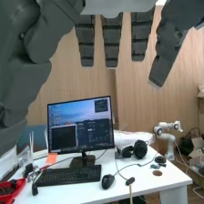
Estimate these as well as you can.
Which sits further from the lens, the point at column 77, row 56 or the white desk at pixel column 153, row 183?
I'd go with the point at column 77, row 56.
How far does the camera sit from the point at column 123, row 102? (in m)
Roughly 2.54 m.
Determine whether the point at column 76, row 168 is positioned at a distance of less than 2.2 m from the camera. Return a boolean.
True
